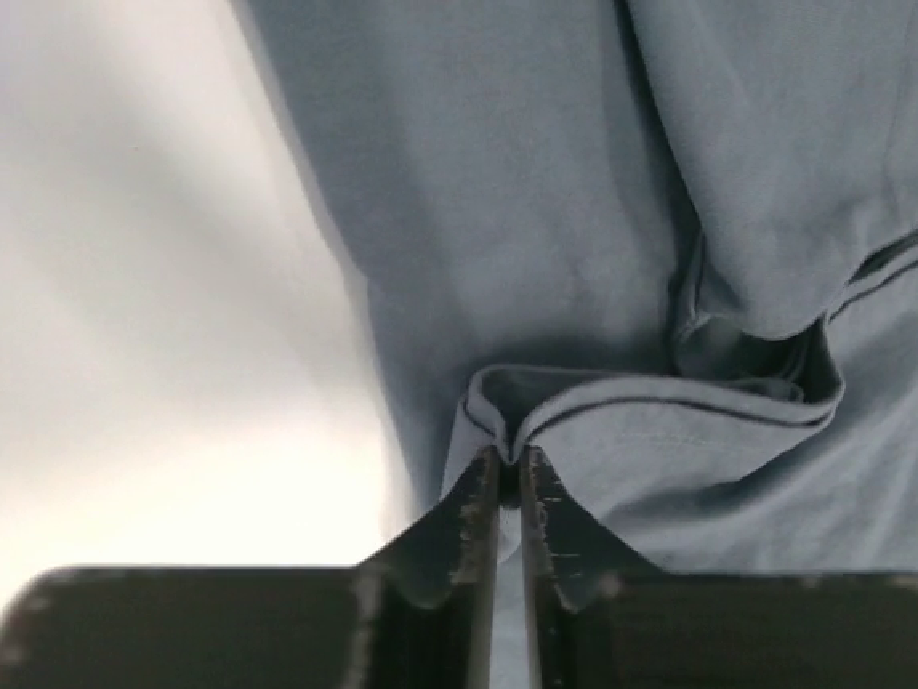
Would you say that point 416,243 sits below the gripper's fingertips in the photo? No.
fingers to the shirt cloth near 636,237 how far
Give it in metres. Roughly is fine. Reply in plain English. Measured from the fingertips, the shirt cloth near 636,237 is 0.06 m away.
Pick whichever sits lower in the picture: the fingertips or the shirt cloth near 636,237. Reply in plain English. The fingertips are lower in the picture.
